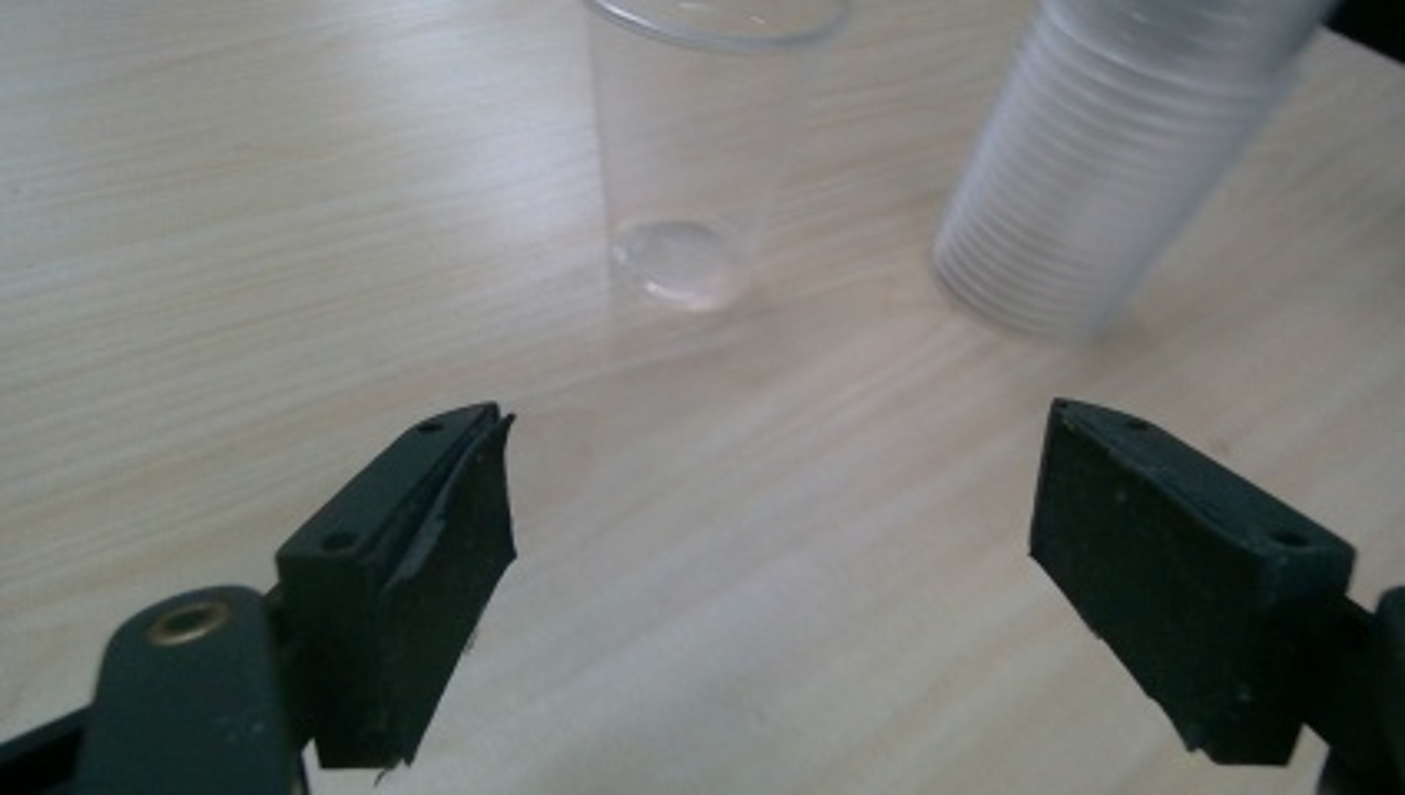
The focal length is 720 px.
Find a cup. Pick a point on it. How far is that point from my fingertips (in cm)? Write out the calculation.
Where the fingertips would meet: at (764, 445), depth ≈ 11.4 cm
Cup: at (1148, 84), depth ≈ 18.2 cm
Forward = object depth - fingertip depth = 18.2 - 11.4 = 6.8 cm
Right of the fingertips ≈ 10.4 cm
Down from the fingertips ≈ -8.7 cm
Straight-line distance = √(forward² + right² + down²) = √(6.8² + 10.4² + (-8.7)²) = 15.2 cm
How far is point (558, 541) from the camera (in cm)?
18.3
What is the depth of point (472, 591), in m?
0.086
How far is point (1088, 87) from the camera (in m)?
0.189
